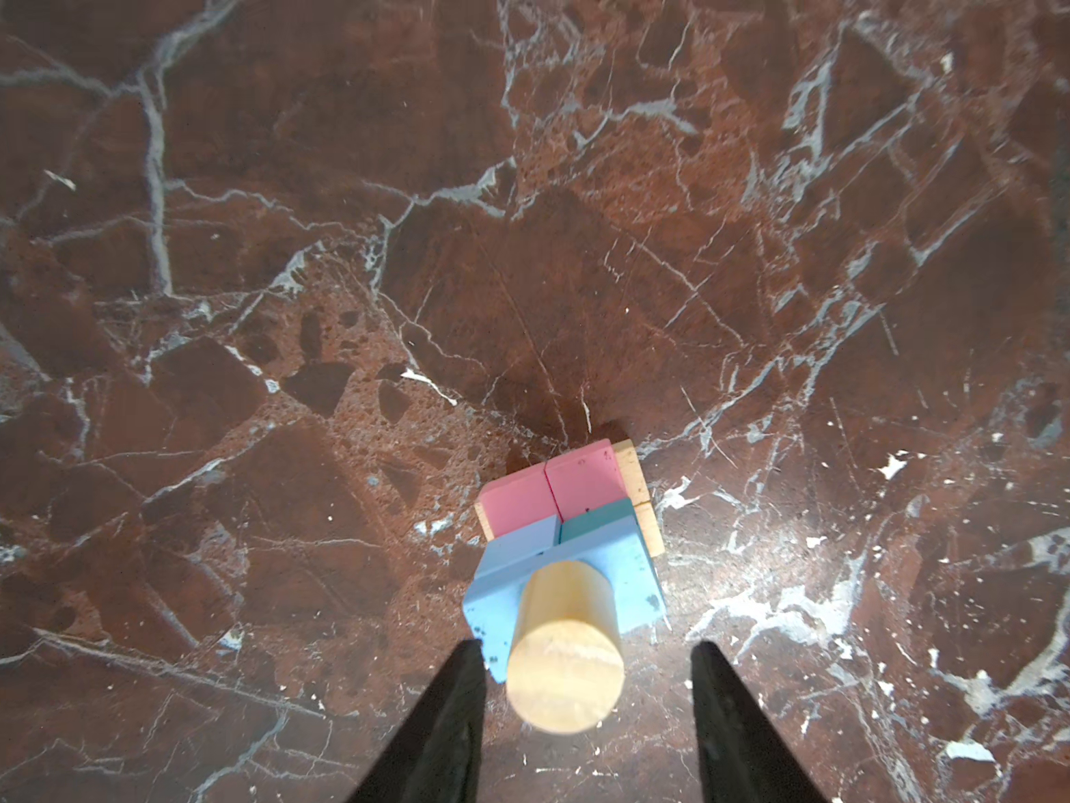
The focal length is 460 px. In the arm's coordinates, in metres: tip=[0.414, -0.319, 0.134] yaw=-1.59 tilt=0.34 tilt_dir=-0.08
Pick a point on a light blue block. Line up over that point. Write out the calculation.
Light blue block: at (607, 545)
Going straight down, the gripper lands at: (587, 605)
Offset right in the picture ≈ 0.007 m
Offset up in the picture ≈ 0.004 m
Picture right, in the arm's axes = (cos(yaw), sin(yaw)) = (cos(-1.59), sin(-1.59)) = (-0.019, -1.000)
Picture up, in the arm's axes = (-sin(yaw), cos(yaw)) = (1.000, -0.019)
Move = offset right × picture right + offset up × picture up = 0.007 × (-0.019, -1.000) + 0.004 × (1.000, -0.019) = (0.004, -0.007) m
Goal = tip + move = (0.414, -0.319) + (0.004, -0.007) = (0.418, -0.326) m
Length of the move = √(0.004² + (-0.007)²) = 0.008 m
Already lined up (within 0.02 m)? 0.008 < 0.02, so yes
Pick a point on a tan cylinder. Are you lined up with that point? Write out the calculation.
Tan cylinder: at (566, 659)
Going straight down, the gripper lands at: (587, 605)
Offset right in the picture ≈ -0.005 m
Offset up in the picture ≈ -0.009 m
Picture right, in the arm's axes = (cos(yaw), sin(yaw)) = (cos(-1.59), sin(-1.59)) = (-0.019, -1.000)
Picture up, in the arm's axes = (-sin(yaw), cos(yaw)) = (1.000, -0.019)
Move = offset right × picture right + offset up × picture up = -0.005 × (-0.019, -1.000) + (-0.009) × (1.000, -0.019) = (-0.009, 0.005) m
Goal = tip + move = (0.414, -0.319) + (-0.009, 0.005) = (0.405, -0.314) m
Length of the move = √((-0.009)² + 0.005²) = 0.010 m
Lined up (within 0.02 m)? 0.010 < 0.02, so yes
